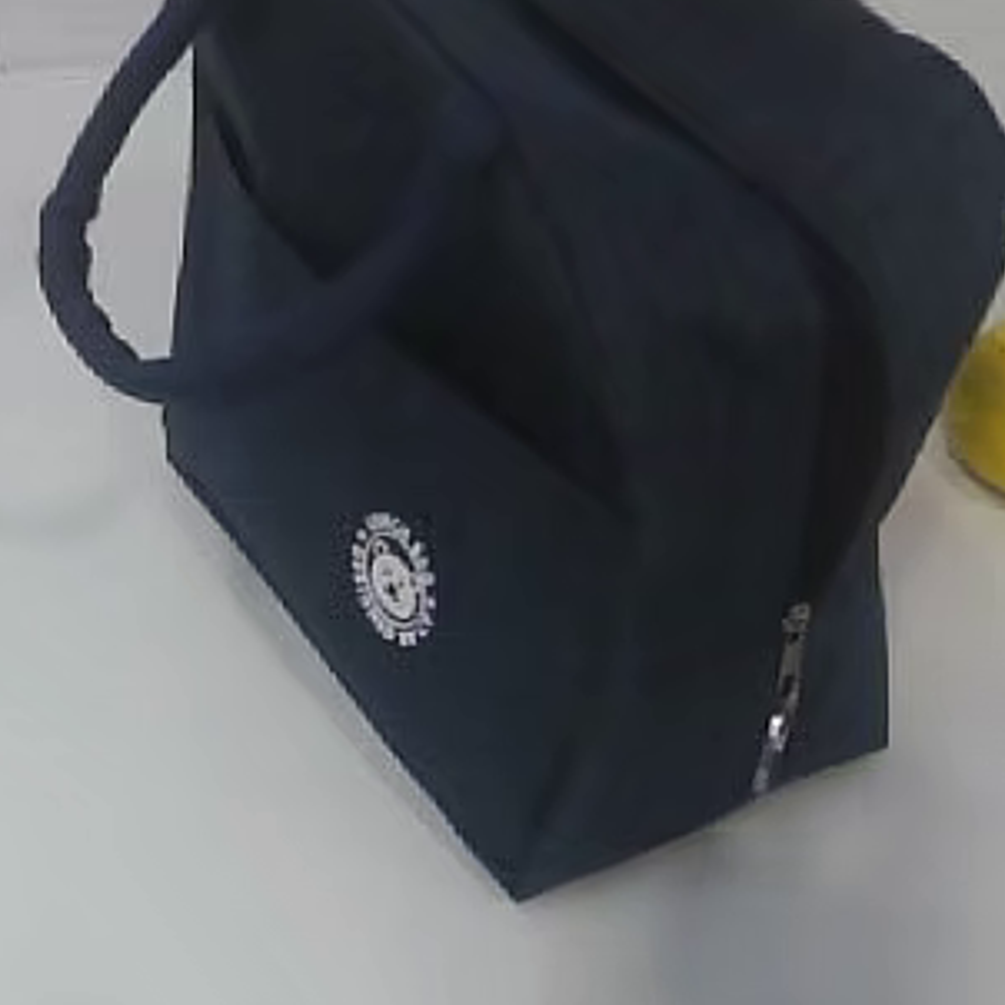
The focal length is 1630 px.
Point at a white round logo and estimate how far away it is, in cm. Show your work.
Location: (391, 570)
Edge pixels: (374, 514), (412, 645)
Apparent span = √((412 - 374)² + (645 - 514)²) = 136 px
Physical span ≈ 3.0 cm
Depth = focal length × physical span / apparent span = 1630 × 3.0 / 136 = 36.0 cm
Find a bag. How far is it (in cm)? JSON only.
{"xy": [584, 294], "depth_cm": 26.9}
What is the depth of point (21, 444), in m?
0.46
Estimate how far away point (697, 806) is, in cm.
35.2
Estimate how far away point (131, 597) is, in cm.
42.8
